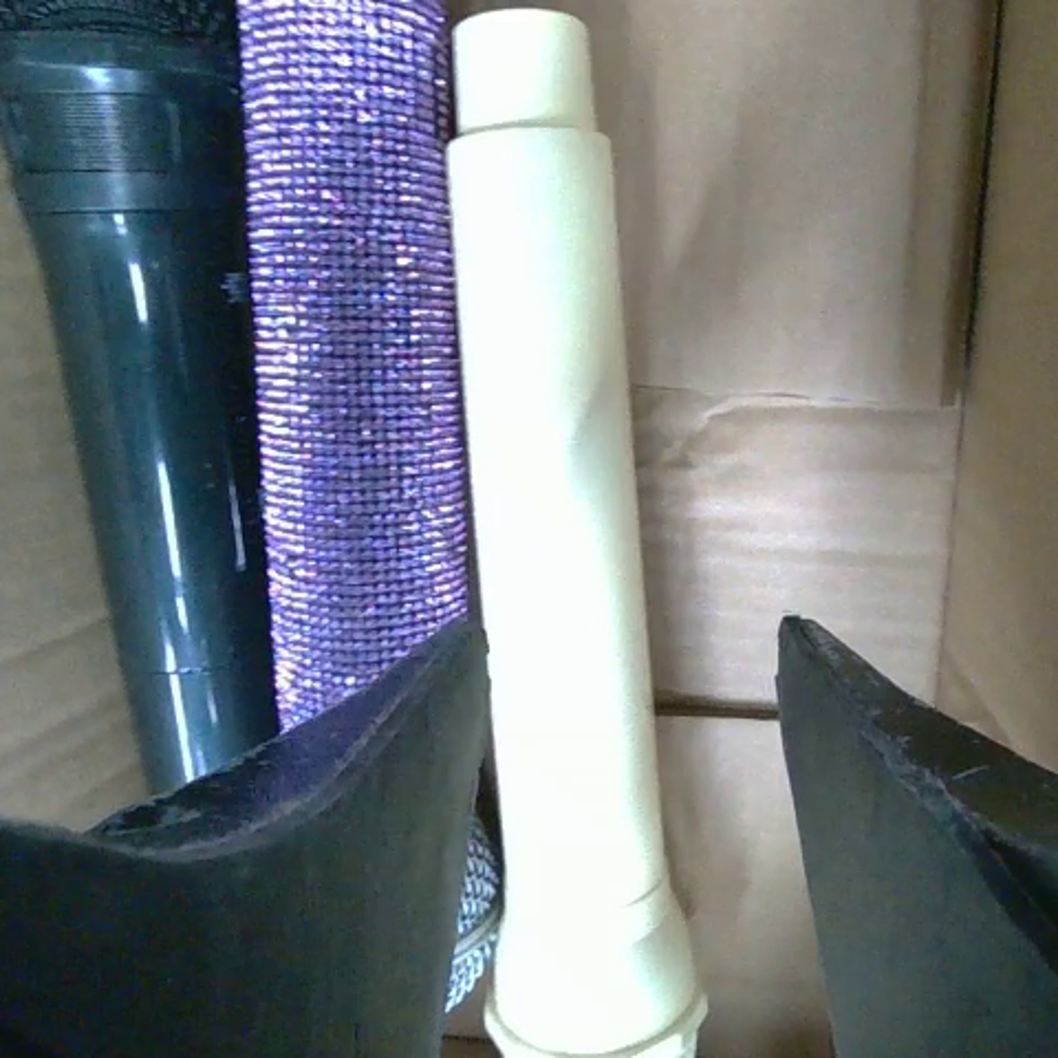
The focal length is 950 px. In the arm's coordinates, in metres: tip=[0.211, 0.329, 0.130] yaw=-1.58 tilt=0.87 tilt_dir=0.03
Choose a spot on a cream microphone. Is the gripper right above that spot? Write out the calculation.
Cream microphone: pixel (563, 554)
Spot straight below the gripper: (640, 619)
Gap right in the picture ≈ -0.014 m
Gap up in the picture ≈ 0.013 m
Picture right, in the arm's axes = (cos(yaw), sin(yaw)) = (cos(-1.58), sin(-1.58)) = (-0.009, -1.000)
Picture up, in the arm's axes = (-sin(yaw), cos(yaw)) = (1.000, -0.009)
Move = gap right * picture right + gap up * picture up = -0.014 * (-0.009, -1.000) + 0.013 * (1.000, -0.009) = (0.013, 0.014) m
New position = tip + move = (0.211, 0.329) + (0.013, 0.014) = (0.224, 0.343) m
Distance to move = sqrt(0.013^2 + 0.014^2) = 0.019 m
Lined up (within 0.02 m)? 0.019 < 0.02, so yes
